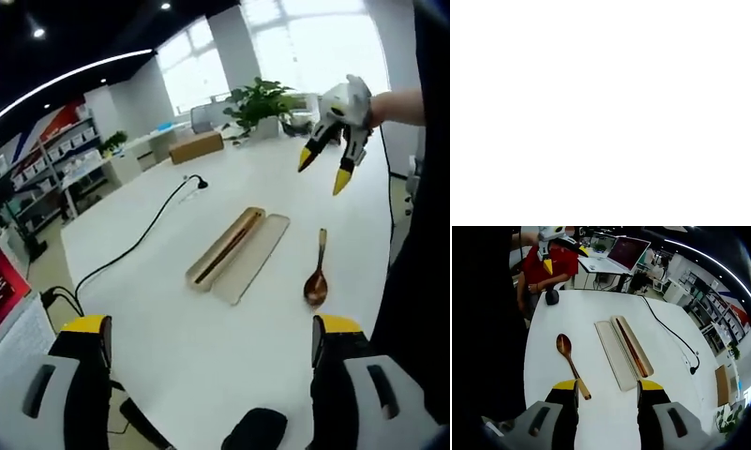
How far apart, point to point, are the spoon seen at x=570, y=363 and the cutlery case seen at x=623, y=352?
Approximately 6.1 inches.
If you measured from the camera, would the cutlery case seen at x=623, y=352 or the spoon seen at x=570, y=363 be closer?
The spoon.
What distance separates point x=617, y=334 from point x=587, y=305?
Approximately 7.0 inches.
